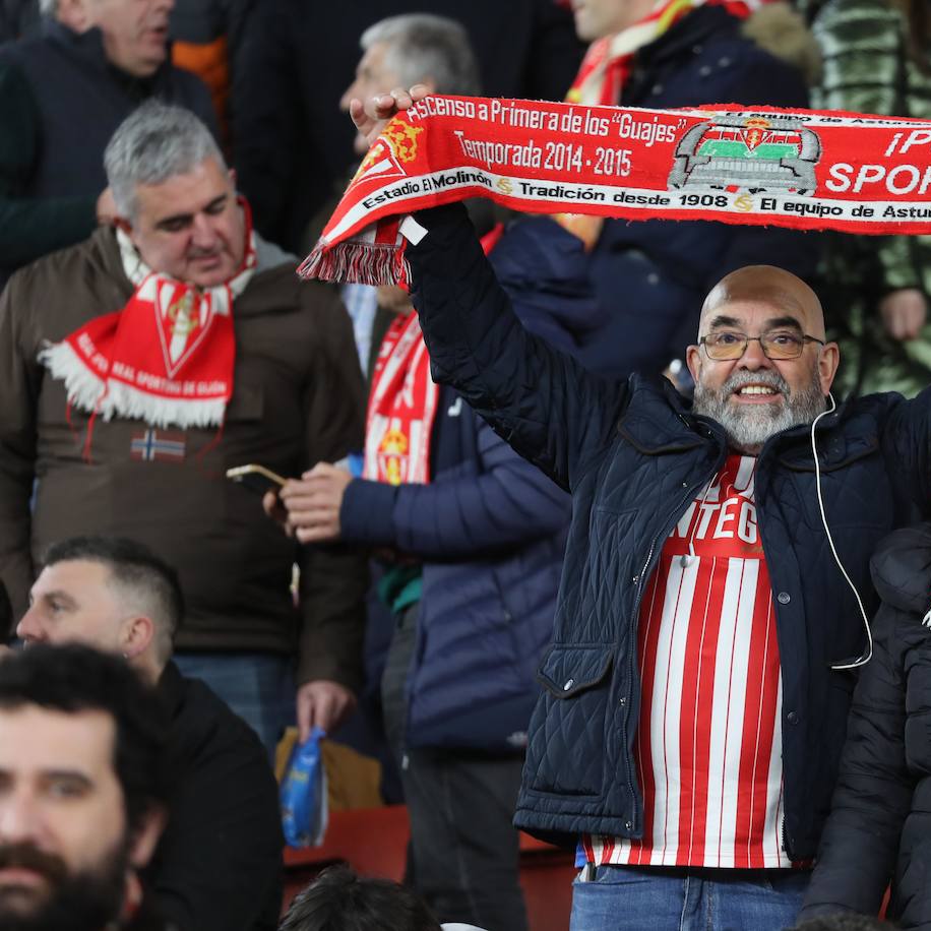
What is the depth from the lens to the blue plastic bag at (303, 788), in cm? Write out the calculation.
Edge pixels: (313, 729), (318, 845)
Real size parallel to the image plane ≈ 30.7 cm
Size in the image = √((318 − 313)² + (845 − 729)²) = 116 px
Focal length ≈ 4530 px
Depth = focal length × real size ÷ size in the image = 4530 × 30.7 ÷ 116 = 1198.9 cm
